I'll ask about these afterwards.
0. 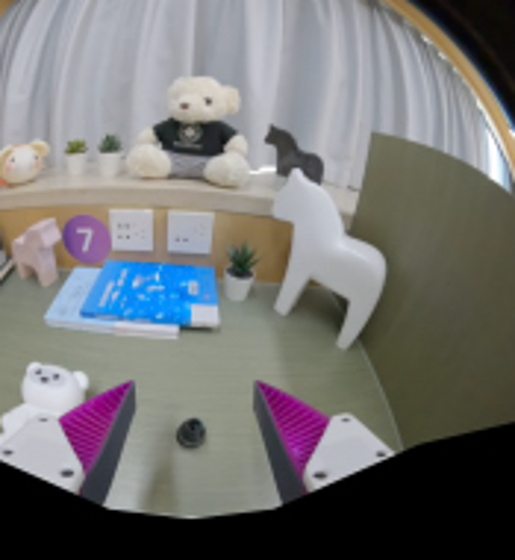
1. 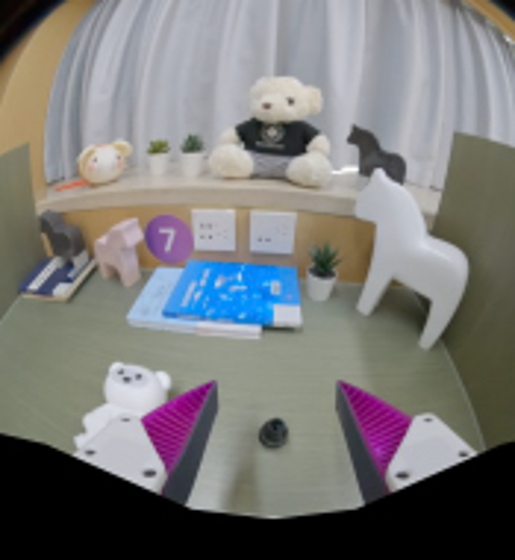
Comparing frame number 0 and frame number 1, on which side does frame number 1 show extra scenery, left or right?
left

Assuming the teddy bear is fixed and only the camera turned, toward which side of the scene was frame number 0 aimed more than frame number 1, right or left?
right

